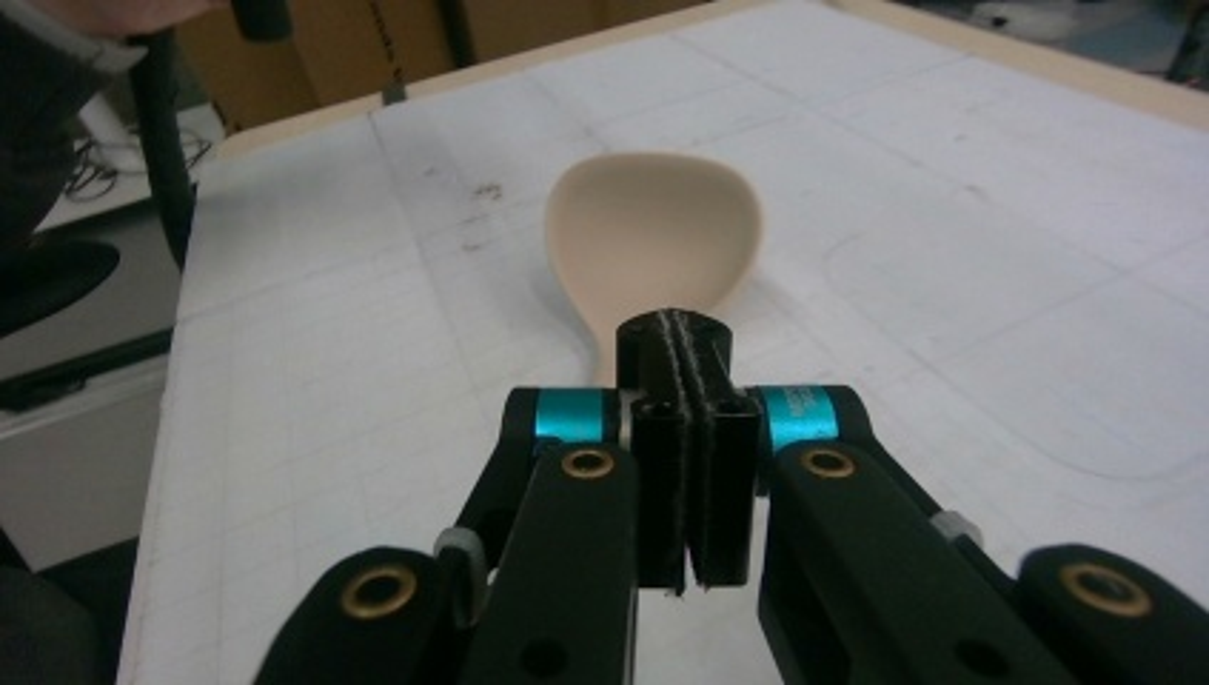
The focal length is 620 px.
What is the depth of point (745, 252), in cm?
23.1
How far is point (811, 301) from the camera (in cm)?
25.5
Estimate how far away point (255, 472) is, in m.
0.23
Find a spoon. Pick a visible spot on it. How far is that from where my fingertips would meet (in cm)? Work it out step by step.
Where the fingertips would meet: pixel (652, 378), depth ≈ 11.2 cm
Spoon: pixel (651, 212), depth ≈ 24.5 cm
Forward = object depth - fingertip depth = 24.5 - 11.2 = 13.3 cm
Right of the fingertips ≈ 1.0 cm
Down from the fingertips ≈ -5.7 cm
Total distance = √(forward² + right² + down²) = √(13.3² + 1.0² + (-5.7)²) = 14.5 cm
